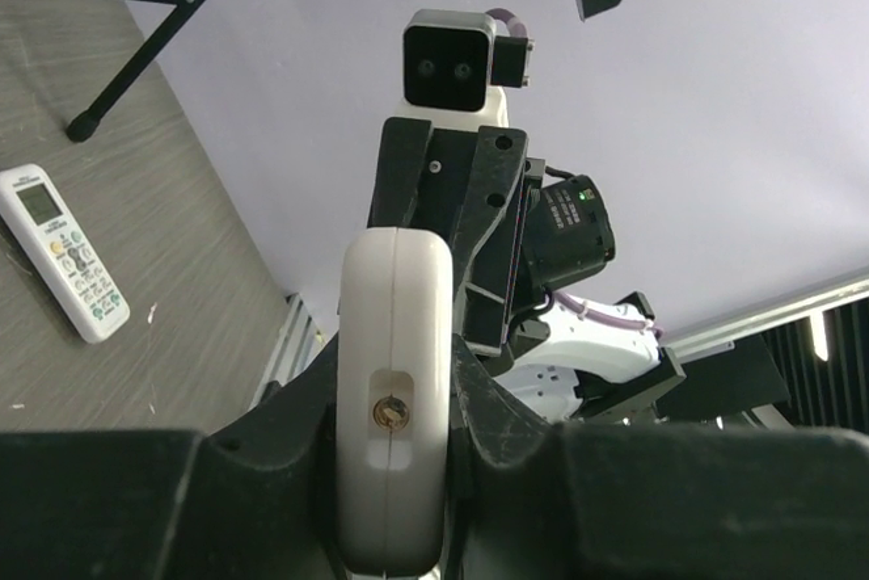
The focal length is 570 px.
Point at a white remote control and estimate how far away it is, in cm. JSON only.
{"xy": [393, 343], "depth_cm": 8.2}
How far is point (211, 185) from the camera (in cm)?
71.9
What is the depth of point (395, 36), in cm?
71.1
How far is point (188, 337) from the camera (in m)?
0.55
